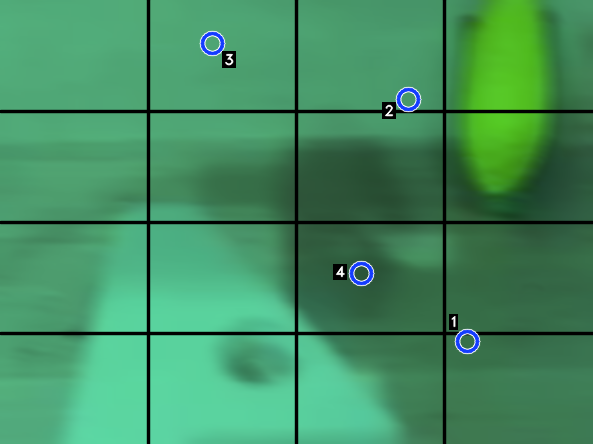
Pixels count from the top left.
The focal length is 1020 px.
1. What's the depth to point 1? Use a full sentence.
The distance between the lens and point 1 is 15.7 inches.
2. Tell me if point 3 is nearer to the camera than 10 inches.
No.
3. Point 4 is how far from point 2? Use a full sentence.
A string stretched from point 2 to point 4 would measure 2.9 inches.
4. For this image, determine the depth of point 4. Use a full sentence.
As far as I can tell, point 4 is 16.0 inches from the camera.
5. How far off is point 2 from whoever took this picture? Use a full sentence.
Measured from the camera, point 2 is 16.4 inches away.
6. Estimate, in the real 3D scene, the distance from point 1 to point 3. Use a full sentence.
A straight line from point 1 to point 3 would be 6.3 inches long.
